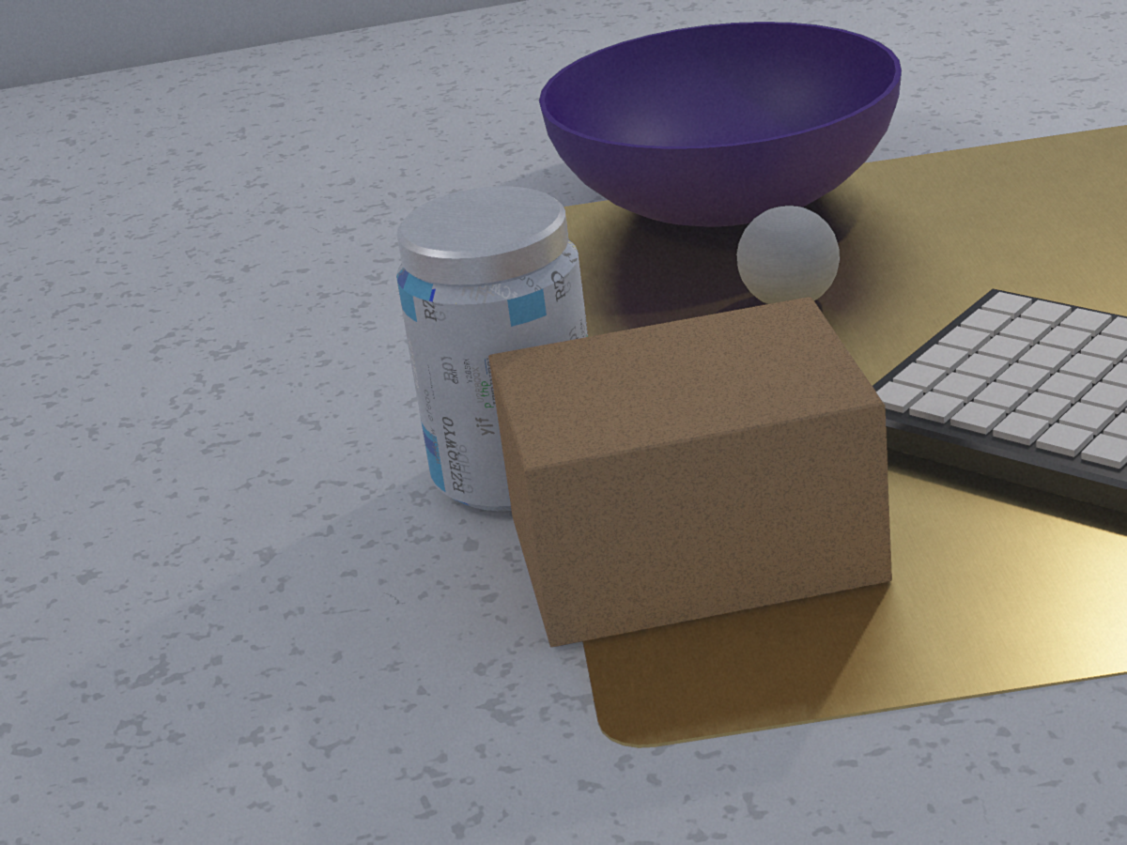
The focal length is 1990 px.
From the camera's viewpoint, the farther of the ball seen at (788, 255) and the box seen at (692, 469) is the ball.
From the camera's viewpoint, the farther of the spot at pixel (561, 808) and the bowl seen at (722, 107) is the bowl seen at (722, 107).
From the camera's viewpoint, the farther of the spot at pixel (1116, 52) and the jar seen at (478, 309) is the spot at pixel (1116, 52).
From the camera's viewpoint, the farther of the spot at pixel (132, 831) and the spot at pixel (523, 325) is the spot at pixel (523, 325).
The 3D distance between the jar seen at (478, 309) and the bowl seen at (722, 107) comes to 16.1 inches.
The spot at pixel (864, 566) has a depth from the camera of 28.7 inches.
